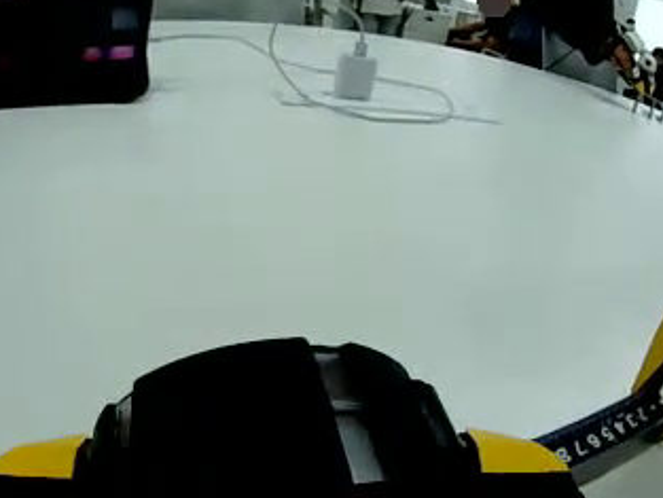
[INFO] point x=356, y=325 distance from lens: 0.22 meters
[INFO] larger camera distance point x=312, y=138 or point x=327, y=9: point x=327, y=9
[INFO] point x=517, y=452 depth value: 0.09 meters
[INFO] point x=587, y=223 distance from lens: 0.37 meters
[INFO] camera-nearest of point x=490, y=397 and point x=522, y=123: point x=490, y=397
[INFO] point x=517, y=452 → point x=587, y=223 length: 0.35 meters
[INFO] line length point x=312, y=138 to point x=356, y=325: 0.23 meters
